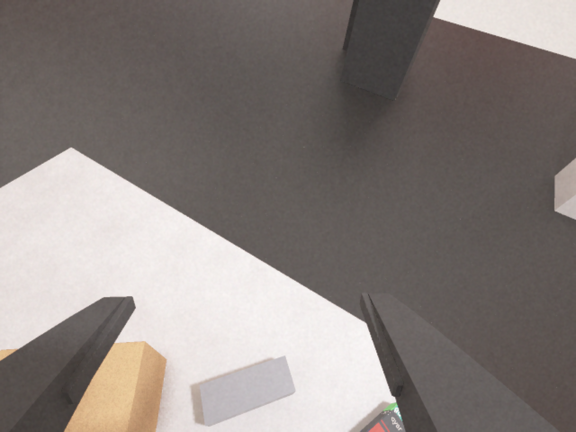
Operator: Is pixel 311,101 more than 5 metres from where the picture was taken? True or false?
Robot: False
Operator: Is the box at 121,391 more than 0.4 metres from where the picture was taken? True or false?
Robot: False
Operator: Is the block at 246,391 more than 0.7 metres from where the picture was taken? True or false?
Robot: False
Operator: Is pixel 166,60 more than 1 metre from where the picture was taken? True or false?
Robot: True
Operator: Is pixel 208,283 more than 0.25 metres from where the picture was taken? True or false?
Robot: True
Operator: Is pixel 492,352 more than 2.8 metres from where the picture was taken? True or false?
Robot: False
